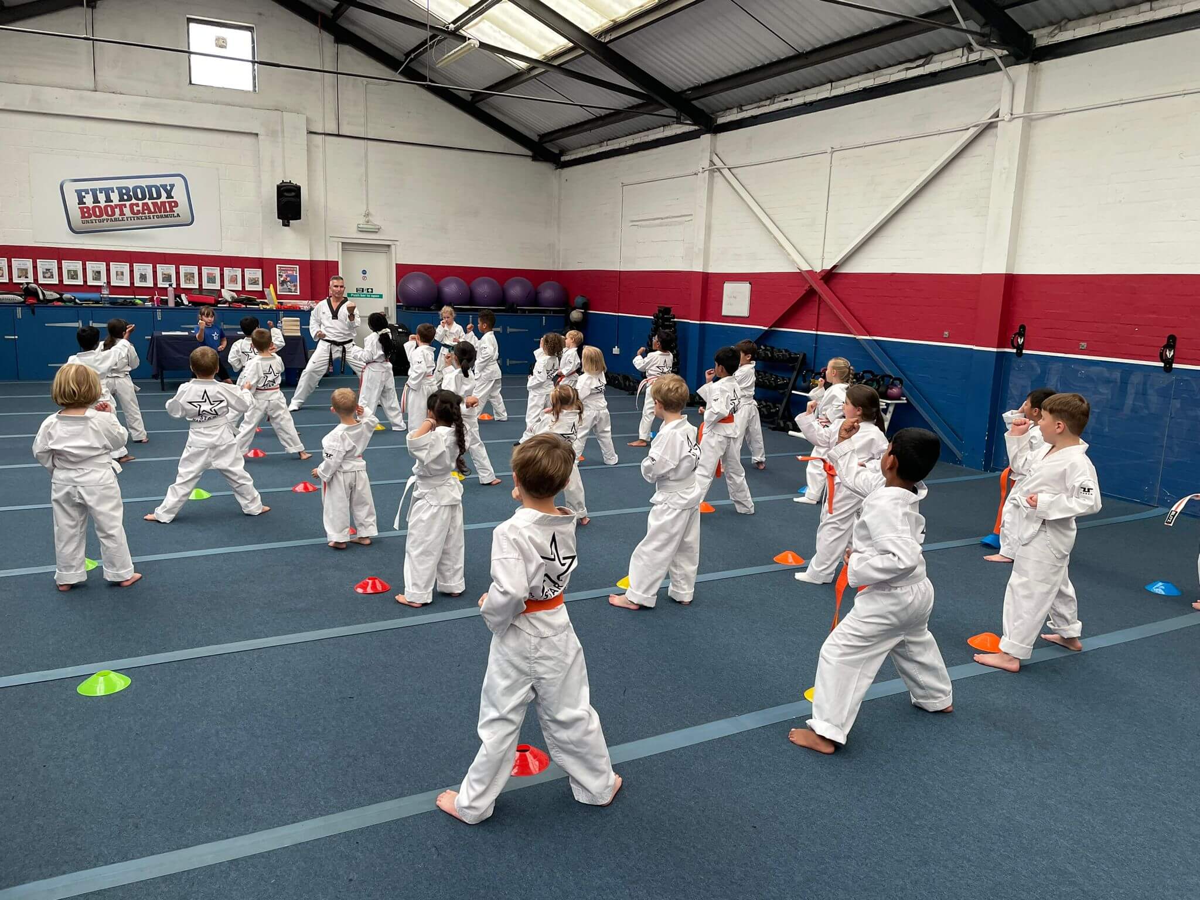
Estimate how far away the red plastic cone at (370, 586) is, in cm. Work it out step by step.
Opposite edges: (353, 588), (390, 588)
Actual size: about 26.1 cm
Size in the image = 390 - 353 = 37 px
Focal length: about 810 px
Depth = focal length * actual size / size in the image = 810 * 26.1 / 37 = 571.4 cm
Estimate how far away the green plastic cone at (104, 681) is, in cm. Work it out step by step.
Opposite edges: (77, 687), (130, 678)
Actual size: about 28.0 cm
Size in the image = sqrt((130 - 77)^2 + (687 - 678)^2) = 54 px
Depth = focal length * actual size / size in the image = 810 * 28.0 / 54 = 420.0 cm
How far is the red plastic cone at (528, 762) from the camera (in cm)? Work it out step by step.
Opposite edges: (514, 761), (550, 761)
Actual size: about 16.5 cm
Size in the image = 550 - 514 = 36 px
Depth = focal length * actual size / size in the image = 810 * 16.5 / 36 = 371.2 cm
